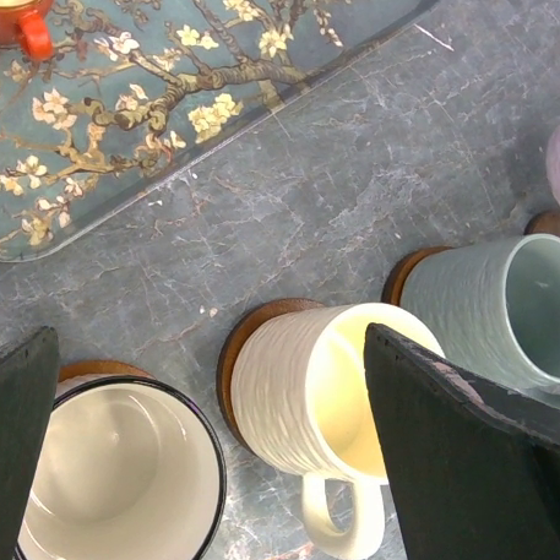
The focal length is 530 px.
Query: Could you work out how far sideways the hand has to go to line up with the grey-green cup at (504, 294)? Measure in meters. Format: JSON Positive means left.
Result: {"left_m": -0.168}
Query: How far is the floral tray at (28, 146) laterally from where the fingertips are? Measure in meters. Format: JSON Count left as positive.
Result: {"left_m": 0.108}
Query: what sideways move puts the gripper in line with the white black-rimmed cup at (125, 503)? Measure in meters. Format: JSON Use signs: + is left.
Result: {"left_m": 0.047}
